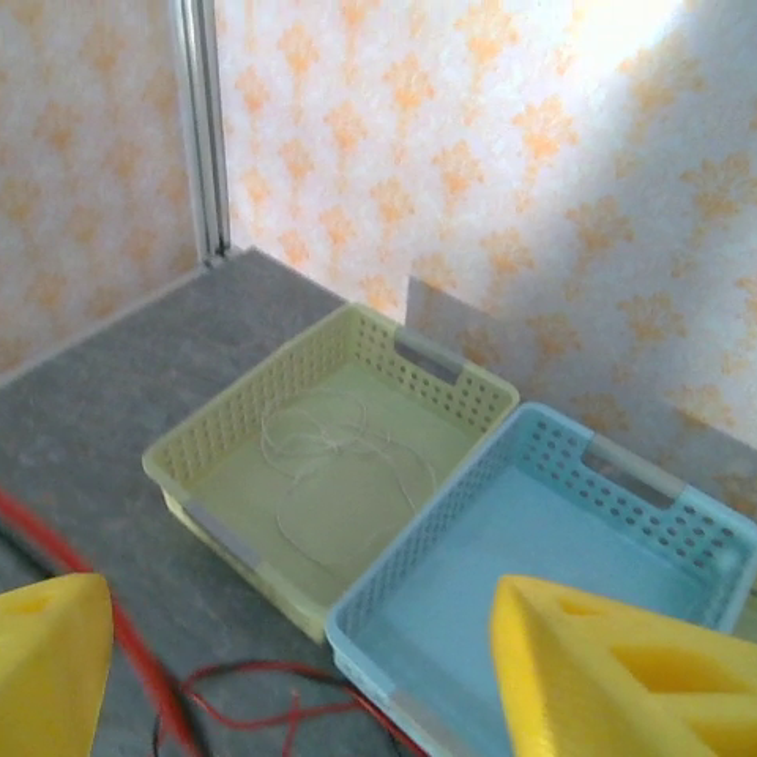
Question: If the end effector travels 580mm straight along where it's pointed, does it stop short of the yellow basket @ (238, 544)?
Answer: No

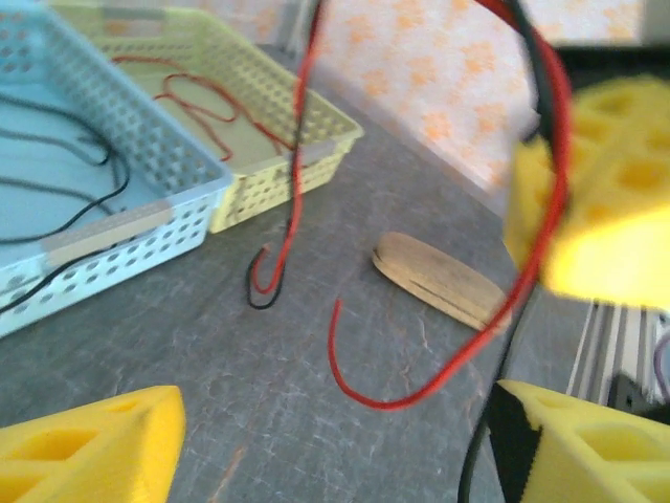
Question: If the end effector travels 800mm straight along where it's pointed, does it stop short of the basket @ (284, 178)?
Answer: No

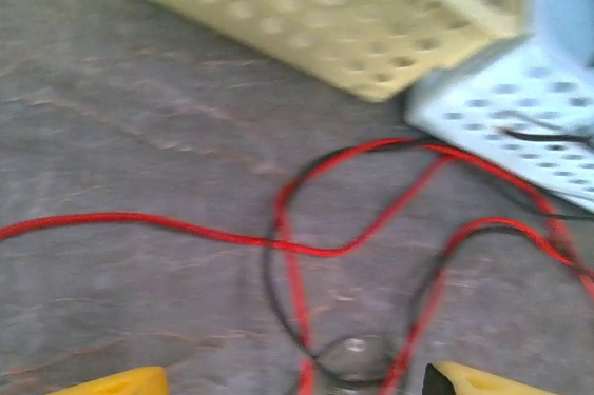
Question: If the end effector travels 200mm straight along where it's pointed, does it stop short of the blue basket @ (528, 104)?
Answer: No

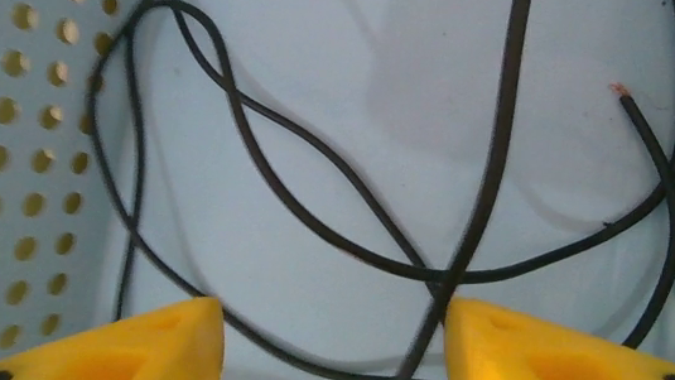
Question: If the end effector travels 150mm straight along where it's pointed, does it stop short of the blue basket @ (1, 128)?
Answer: No

